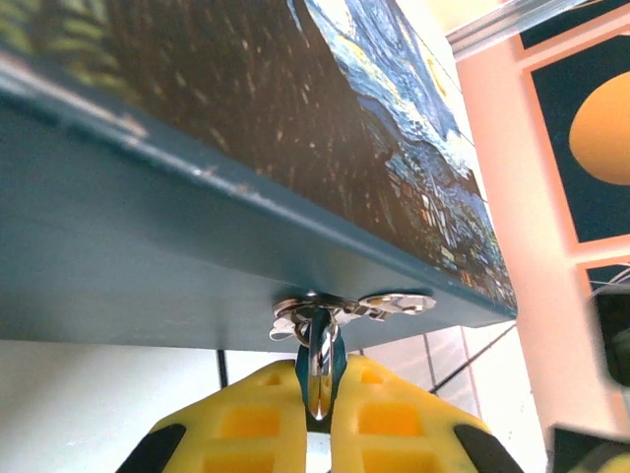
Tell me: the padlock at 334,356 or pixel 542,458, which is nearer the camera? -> the padlock at 334,356
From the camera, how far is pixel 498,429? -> 0.406 meters
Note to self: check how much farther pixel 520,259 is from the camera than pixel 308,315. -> 0.573 meters
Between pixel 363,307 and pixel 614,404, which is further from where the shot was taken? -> pixel 614,404
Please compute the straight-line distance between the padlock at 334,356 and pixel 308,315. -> 0.009 meters
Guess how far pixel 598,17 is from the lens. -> 0.624 meters
